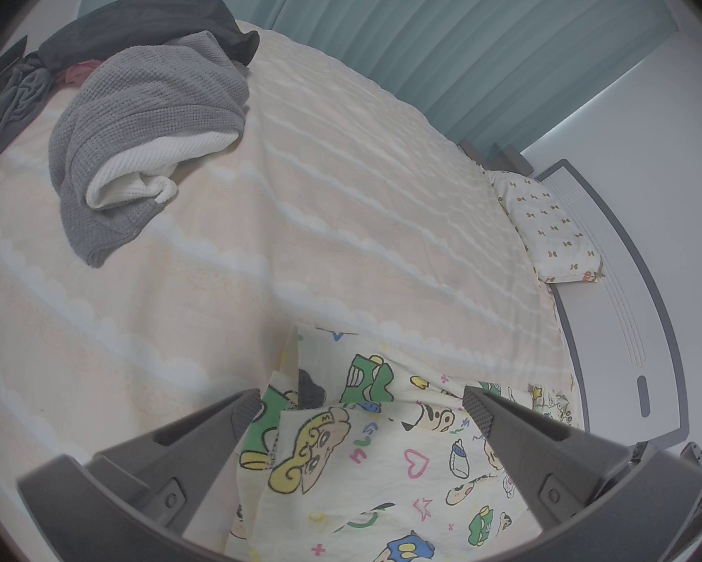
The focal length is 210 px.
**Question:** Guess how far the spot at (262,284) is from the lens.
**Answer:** about 13 cm

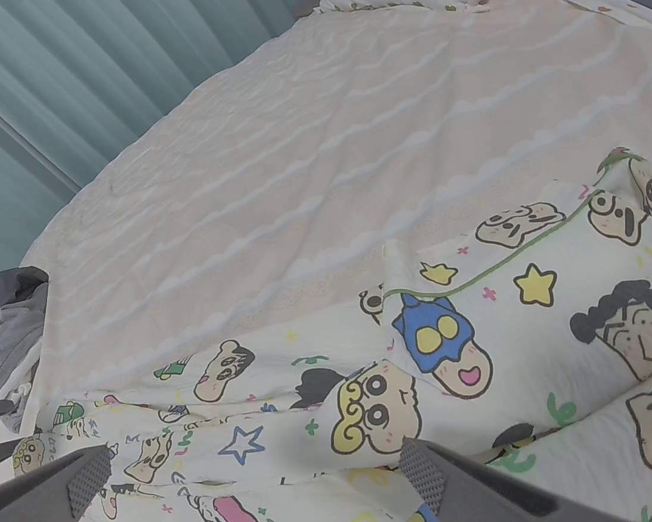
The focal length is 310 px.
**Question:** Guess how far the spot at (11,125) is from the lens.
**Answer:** about 89 cm

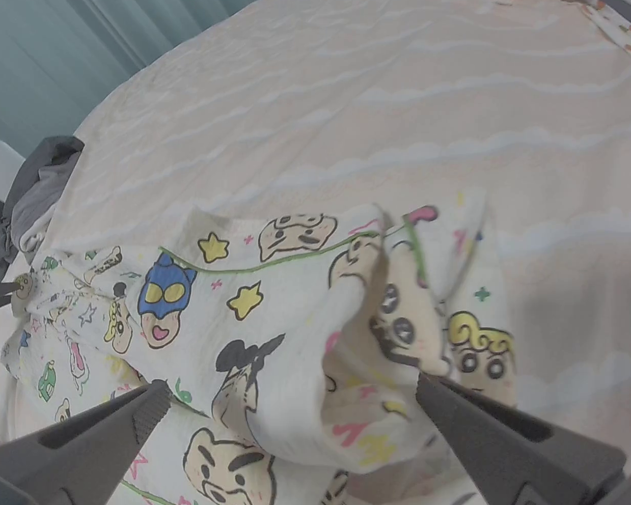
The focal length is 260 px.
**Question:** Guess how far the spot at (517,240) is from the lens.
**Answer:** about 13 cm

